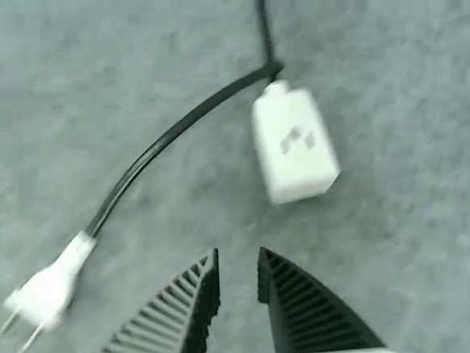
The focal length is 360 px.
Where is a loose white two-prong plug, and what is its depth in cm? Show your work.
Position in the image: (47, 294)
Edges: (36, 272), (66, 306)
Apparent size = √((66 - 36)² + (306 - 272)²) = 45 px
Physical size ≈ 1.9 cm
Distance = focal length · physical size / apparent size = 360 · 1.9 / 45 = 15.2 cm
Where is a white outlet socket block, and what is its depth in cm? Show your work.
Position in the image: (292, 153)
Edges: (277, 81), (308, 196)
Apparent size = √((308 - 277)² + (196 - 81)²) = 119 px
Physical size ≈ 5.8 cm
Distance = focal length · physical size / apparent size = 360 · 5.8 / 119 = 17.5 cm
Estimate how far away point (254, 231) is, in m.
0.185
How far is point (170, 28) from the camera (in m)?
0.187
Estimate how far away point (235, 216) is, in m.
0.184
